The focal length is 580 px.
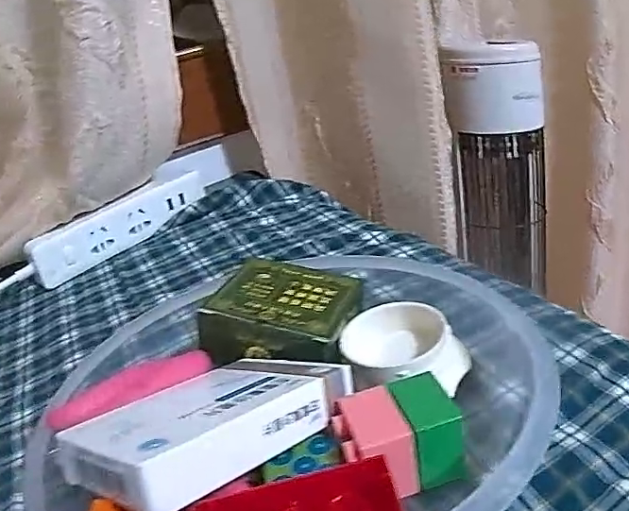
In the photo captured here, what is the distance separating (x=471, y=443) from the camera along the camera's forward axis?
8.76 inches

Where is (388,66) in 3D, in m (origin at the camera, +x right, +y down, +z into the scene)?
(0.072, -0.193, 0.565)

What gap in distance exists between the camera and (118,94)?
47.5cm

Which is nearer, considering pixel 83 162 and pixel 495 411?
pixel 495 411

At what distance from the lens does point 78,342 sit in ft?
1.230

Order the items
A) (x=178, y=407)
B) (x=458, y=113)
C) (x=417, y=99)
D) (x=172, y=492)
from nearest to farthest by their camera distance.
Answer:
(x=172, y=492) → (x=178, y=407) → (x=417, y=99) → (x=458, y=113)

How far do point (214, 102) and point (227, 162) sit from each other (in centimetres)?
7.6

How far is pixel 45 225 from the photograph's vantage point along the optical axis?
1.626 ft

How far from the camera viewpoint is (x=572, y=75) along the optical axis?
0.761 metres

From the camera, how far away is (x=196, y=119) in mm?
652

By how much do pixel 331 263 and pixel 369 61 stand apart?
32.1 cm

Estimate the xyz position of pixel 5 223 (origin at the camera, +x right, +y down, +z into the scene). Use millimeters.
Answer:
(-316, -46, 543)

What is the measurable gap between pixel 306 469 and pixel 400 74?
1.487ft

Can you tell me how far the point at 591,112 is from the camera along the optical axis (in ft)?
2.495

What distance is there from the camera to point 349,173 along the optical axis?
2.169 ft

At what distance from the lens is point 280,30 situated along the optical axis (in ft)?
2.048

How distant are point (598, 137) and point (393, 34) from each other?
40.0cm

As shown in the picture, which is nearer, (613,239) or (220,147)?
(220,147)

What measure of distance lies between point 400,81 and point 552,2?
1.190 ft

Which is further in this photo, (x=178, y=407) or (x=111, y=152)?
(x=111, y=152)

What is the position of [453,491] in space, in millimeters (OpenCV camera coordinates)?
(53, 87, 202)

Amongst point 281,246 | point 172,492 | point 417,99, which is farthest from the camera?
point 417,99

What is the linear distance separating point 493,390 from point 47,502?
0.196 meters
